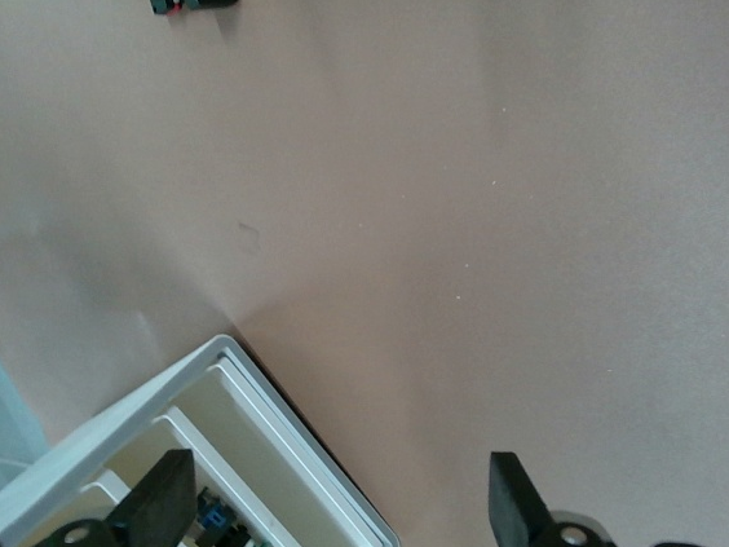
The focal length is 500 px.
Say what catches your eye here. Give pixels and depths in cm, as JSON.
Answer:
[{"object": "drawer fronts", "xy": [279, 485], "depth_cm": 48.8}]

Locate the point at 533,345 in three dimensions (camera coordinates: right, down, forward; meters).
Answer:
(0.116, 0.050, 0.340)

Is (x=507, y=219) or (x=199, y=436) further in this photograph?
(x=199, y=436)

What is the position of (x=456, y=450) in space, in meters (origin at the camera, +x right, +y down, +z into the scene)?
(0.077, 0.148, 0.411)

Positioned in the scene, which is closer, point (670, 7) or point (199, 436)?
point (670, 7)

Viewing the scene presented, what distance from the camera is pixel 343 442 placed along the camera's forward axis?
1.529 feet

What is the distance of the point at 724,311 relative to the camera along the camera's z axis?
280 millimetres

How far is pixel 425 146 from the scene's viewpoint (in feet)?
1.03

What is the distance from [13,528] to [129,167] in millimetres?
276

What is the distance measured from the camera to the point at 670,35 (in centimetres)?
24.0

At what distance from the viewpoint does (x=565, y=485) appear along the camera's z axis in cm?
37.8

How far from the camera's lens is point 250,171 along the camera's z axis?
0.38 metres

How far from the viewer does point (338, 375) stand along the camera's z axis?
431 mm

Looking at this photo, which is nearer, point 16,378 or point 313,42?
point 313,42

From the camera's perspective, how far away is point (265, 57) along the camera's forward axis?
334 millimetres

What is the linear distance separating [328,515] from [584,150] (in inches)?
16.11

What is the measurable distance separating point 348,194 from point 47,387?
1.830 ft

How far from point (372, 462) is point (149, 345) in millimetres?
264
